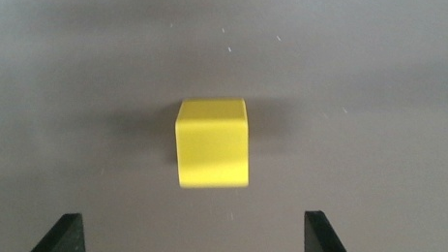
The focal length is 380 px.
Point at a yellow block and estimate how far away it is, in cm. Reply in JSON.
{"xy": [211, 125], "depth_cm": 25.4}
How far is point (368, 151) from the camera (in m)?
0.316
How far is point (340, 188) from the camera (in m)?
0.326
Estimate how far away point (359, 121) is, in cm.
30.9
